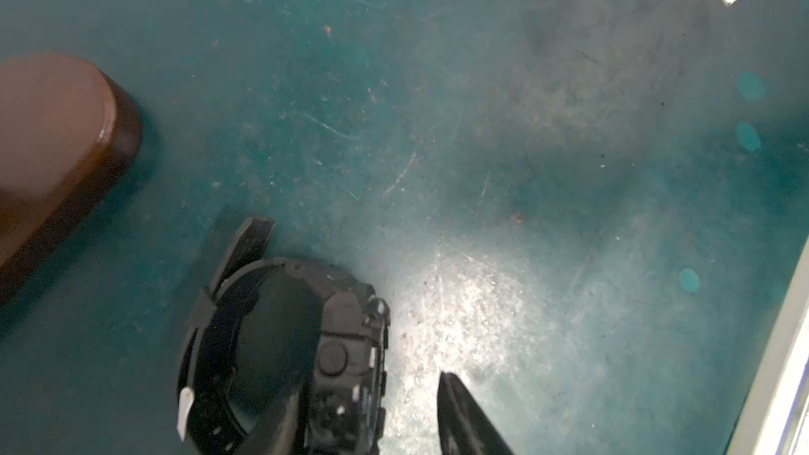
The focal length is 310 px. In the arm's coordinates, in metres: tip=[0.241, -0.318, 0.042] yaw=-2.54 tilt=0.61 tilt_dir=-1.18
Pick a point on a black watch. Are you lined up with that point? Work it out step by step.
Black watch: at (348, 356)
Spot straight below the gripper: (373, 390)
Error right in the picture ≈ -0.009 m
Error up in the picture ≈ 0.016 m
Picture right, in the arm's axes = (cos(yaw), sin(yaw)) = (cos(-2.54), sin(-2.54)) = (-0.824, -0.566)
Picture up, in the arm's axes = (-sin(yaw), cos(yaw)) = (0.566, -0.824)
Move = error right × picture right + error up × picture up = -0.009 × (-0.824, -0.566) + 0.016 × (0.566, -0.824) = (0.016, -0.008) m
New position = tip + move = (0.241, -0.318) + (0.016, -0.008) = (0.257, -0.326) m
Distance to move = √(0.016² + (-0.008)²) = 0.018 m
Lined up (within 0.02 m)? 0.018 < 0.02, so yes
